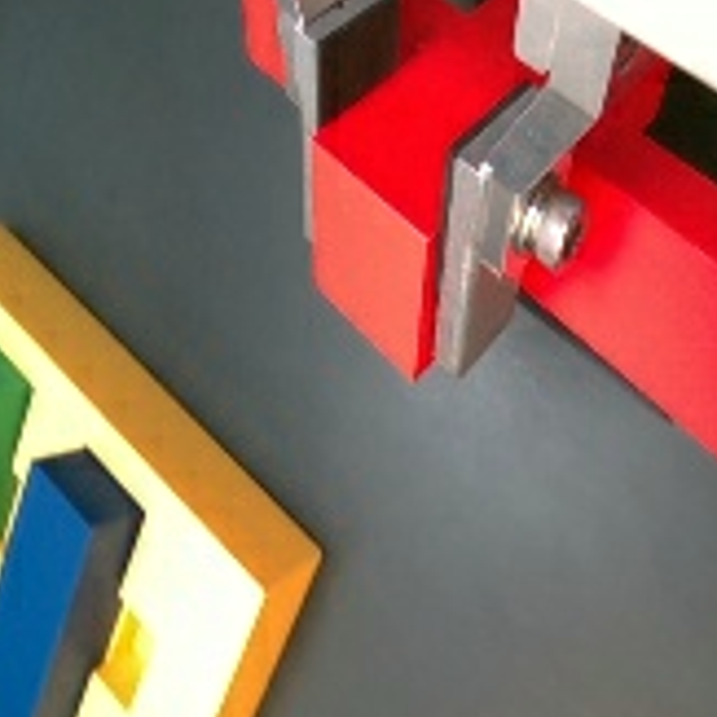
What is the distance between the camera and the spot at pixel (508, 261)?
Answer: 0.122 m
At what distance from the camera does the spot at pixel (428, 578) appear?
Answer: 0.293 m
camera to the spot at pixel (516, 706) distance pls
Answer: 0.279 m
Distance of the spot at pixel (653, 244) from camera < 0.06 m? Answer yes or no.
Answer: No
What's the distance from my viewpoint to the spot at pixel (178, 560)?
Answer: 0.279 m
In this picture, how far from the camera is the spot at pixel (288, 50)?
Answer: 0.144 m
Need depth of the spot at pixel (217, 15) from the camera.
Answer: 0.325 m
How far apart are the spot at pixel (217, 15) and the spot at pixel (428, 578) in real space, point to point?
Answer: 0.215 m
